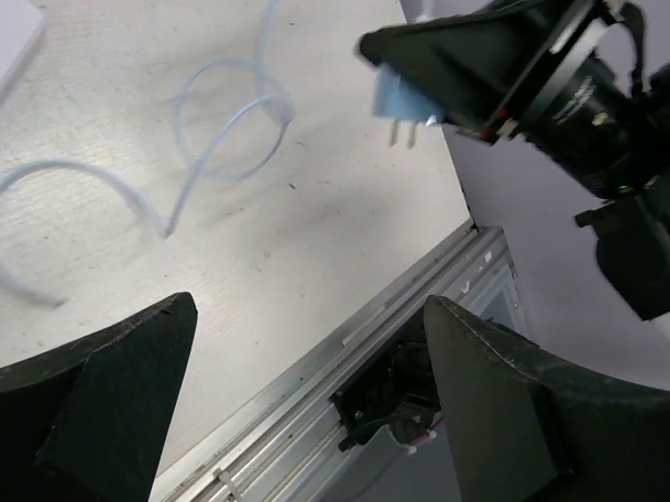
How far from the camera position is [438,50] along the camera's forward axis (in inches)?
9.33

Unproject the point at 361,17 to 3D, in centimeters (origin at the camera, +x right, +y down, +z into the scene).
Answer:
(3.0, -27.2, 50.3)

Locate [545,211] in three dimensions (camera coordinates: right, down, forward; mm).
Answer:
(292, -54, 605)

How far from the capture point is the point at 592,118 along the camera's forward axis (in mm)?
262

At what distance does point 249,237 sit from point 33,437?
328mm

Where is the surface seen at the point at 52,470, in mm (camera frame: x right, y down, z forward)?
(-49, 38, 73)

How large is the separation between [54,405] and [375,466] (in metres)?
0.473

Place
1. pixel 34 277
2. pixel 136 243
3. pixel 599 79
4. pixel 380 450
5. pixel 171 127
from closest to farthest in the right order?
pixel 599 79
pixel 34 277
pixel 136 243
pixel 171 127
pixel 380 450

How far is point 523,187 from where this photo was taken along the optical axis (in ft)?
1.995

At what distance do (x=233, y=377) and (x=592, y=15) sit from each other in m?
0.355

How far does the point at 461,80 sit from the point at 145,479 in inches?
9.35

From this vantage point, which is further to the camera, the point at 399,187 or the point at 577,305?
the point at 577,305

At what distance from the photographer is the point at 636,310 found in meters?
0.283

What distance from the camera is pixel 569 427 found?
0.206 feet

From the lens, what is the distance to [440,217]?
0.580 meters

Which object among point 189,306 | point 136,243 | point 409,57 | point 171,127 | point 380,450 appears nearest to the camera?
point 189,306

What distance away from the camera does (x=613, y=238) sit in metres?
0.276

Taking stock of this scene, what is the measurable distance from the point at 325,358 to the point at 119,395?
36.0 centimetres

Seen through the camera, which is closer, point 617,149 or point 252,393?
point 617,149

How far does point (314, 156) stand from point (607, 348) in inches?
20.40

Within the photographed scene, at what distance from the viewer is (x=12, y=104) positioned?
28.0 cm

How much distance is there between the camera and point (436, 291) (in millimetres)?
566
